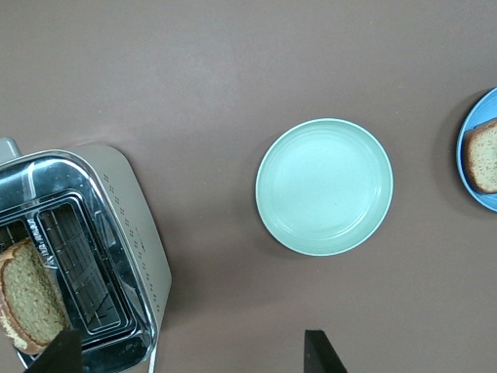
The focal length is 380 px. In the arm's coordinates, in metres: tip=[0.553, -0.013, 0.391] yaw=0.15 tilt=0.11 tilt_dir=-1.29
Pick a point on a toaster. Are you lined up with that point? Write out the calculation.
Toaster: at (74, 199)
Going straight down, the gripper lands at: (206, 184)
Gap right in the image ≈ -0.126 m
Gap up in the image ≈ 0.020 m, ignoring height (the point only appears below the landing spot because of the viewpoint)
Image right, in the arm's axes = (cos(yaw), sin(yaw)) = (cos(0.15), sin(0.15)) = (0.989, 0.149)
Image up, in the arm's axes = (-sin(yaw), cos(yaw)) = (-0.149, 0.989)
Move = gap right × image right + gap up × image up = -0.126 × (0.989, 0.149) + 0.020 × (-0.149, 0.989) = (-0.128, 0.001) m
Target = tip + move = (0.553, -0.013) + (-0.128, 0.001) = (0.425, -0.012) m
Length of the move = √((-0.128)² + 0.001²) = 0.128 m
Lined up (within 0.02 m)? 0.128 ≥ 0.02, so no
